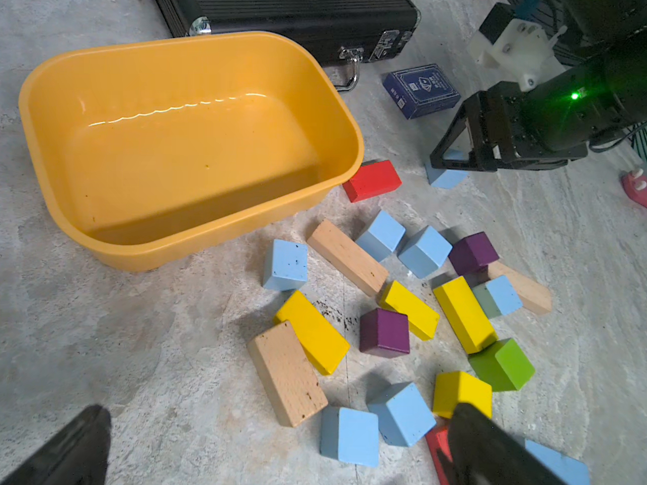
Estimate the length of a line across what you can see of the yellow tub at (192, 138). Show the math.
True size ≈ 24.7 cm
Opposite edges: (40, 186), (327, 78)
Apparent size = √((327 - 40)² + (186 - 78)²) = 307 px
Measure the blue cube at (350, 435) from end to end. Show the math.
True size ≈ 3.8 cm
Opposite edges: (321, 432), (378, 439)
Apparent size = √((378 - 321)² + (439 - 432)²) = 57 px
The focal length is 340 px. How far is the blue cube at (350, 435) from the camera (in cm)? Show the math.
Distance from the camera = focal length · true size / apparent size = 340 · 3.8 / 57 = 22.7 cm
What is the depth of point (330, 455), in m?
0.230
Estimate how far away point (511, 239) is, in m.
0.394
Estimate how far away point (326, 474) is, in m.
0.241
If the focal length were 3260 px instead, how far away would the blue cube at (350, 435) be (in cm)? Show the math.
Distance from the camera = focal length · true size / apparent size = 3260 · 3.8 / 57 = 217.3 cm
